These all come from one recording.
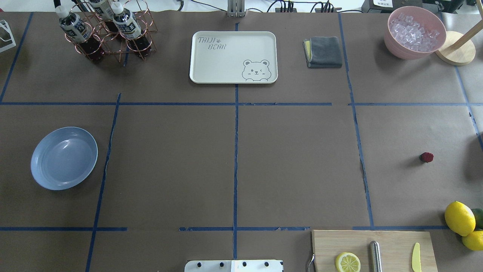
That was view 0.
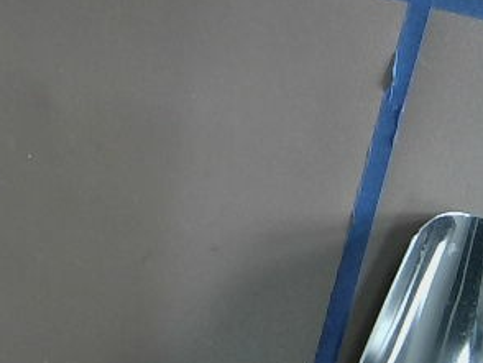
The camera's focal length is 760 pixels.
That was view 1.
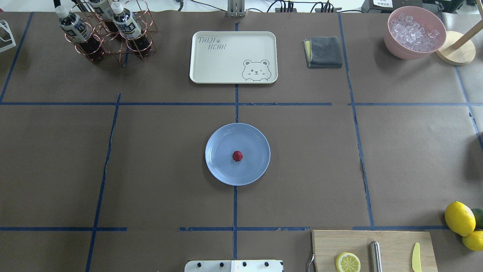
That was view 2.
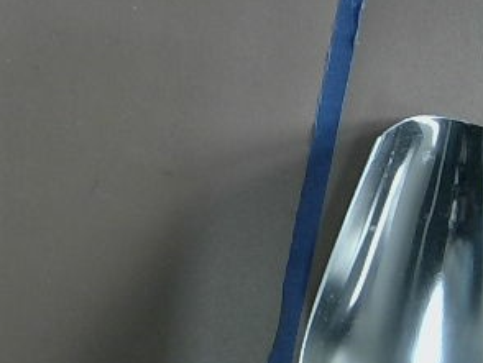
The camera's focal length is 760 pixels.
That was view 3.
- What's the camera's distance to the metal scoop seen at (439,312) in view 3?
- Approximately 12.1 inches
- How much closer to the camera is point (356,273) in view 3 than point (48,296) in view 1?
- 2.1 inches
